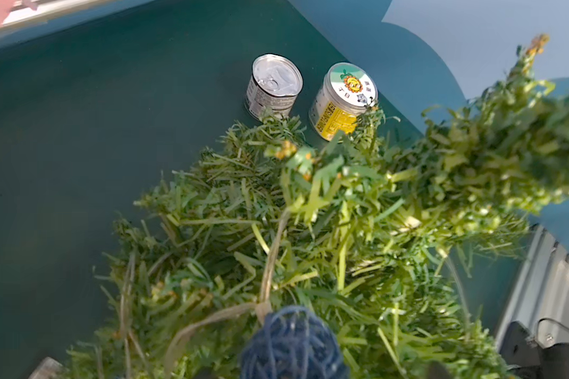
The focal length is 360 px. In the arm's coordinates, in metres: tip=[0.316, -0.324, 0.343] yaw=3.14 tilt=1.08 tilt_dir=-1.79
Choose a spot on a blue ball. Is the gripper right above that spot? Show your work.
Blue ball: pixel (291, 375)
Spot straight below the gripper: (320, 367)
Error right in the image ≈ -0.009 m
Error up in the image ≈ -0.002 m
Image right, in the arm's axes = (cos(yaw), sin(yaw)) = (cos(3.14), sin(3.14)) = (-1.000, 0.002)
Image up, in the arm's axes = (-sin(yaw), cos(yaw)) = (-0.002, -1.000)
Move = error right * image right + error up * image up = -0.009 * (-1.000, 0.002) + (-0.002) * (-0.002, -1.000) = (0.009, 0.002) m
Goal = tip + move = (0.316, -0.324) + (0.009, 0.002) = (0.325, -0.322) m
Length of the move = sqrt(0.009^2 + 0.002^2) = 0.009 m
Lined up (within 0.02 m)? 0.009 < 0.02, so yes
